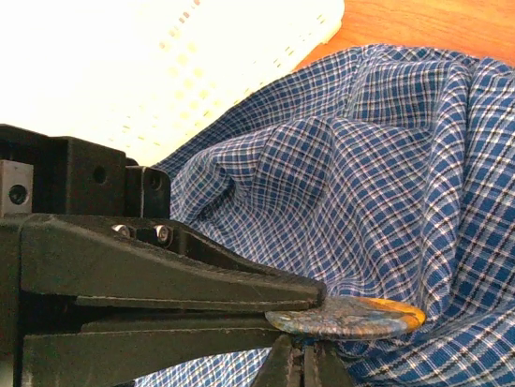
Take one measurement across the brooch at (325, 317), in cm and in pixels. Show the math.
Actual size ≈ 4.4 cm
Edges: (268, 319), (425, 316)
Apparent size = √((425 − 268)² + (319 − 316)²) = 157 px
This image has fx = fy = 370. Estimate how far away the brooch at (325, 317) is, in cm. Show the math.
Depth = focal length × actual size / apparent size = 370 × 4.4 / 157 = 10.4 cm
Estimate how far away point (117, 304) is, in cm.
9.8
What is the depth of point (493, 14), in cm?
18.8
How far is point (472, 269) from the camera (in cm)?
12.5
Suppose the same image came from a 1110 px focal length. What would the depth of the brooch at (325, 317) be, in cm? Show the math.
Depth = focal length × actual size / apparent size = 1110 × 4.4 / 157 = 31.1 cm
